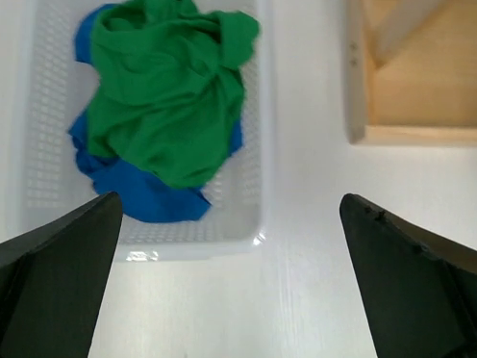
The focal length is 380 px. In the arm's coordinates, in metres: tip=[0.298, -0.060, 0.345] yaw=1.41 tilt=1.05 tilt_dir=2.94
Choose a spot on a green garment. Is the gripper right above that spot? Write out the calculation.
Green garment: at (165, 107)
Where the gripper would land: (216, 215)
Gap right in the image ≈ -0.057 m
Gap up in the image ≈ 0.108 m
Image right, in the arm's axes = (cos(yaw), sin(yaw)) = (cos(1.41), sin(1.41)) = (0.160, 0.987)
Image up, in the arm's axes = (-sin(yaw), cos(yaw)) = (-0.987, 0.160)
Move = gap right · image right + gap up · image up = -0.057 · (0.160, 0.987) + 0.108 · (-0.987, 0.160) = (-0.116, -0.039) m
Goal = tip + move = (0.298, -0.060) + (-0.116, -0.039) = (0.182, -0.099) m
Length of the move = √((-0.116)² + (-0.039)²) = 0.122 m
Lined up (within 0.02 m)? 0.122 ≥ 0.02, so no
